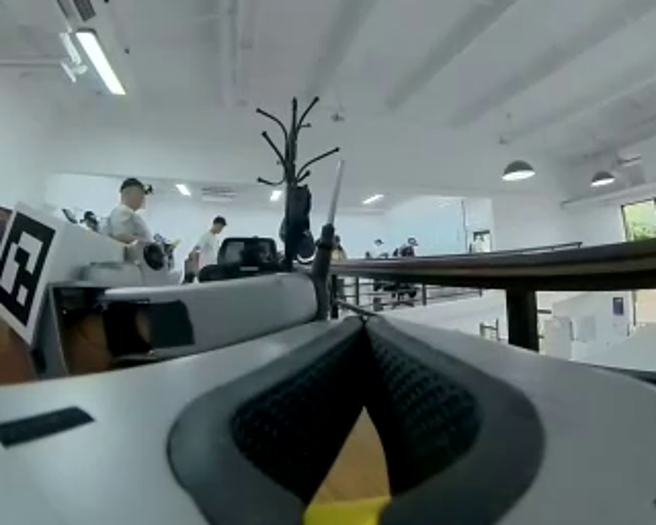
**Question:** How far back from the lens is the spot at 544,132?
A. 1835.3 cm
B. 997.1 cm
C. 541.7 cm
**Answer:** C.

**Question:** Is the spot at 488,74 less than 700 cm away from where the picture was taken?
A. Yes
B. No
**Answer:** A.

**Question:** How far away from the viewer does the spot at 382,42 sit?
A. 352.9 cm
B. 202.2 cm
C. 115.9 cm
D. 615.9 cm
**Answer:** A.

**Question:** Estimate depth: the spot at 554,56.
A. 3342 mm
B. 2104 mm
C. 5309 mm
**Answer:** A.

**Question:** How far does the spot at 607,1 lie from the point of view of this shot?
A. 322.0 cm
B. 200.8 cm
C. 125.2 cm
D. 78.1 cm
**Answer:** B.

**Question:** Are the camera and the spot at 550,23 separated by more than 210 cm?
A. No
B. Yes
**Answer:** B.

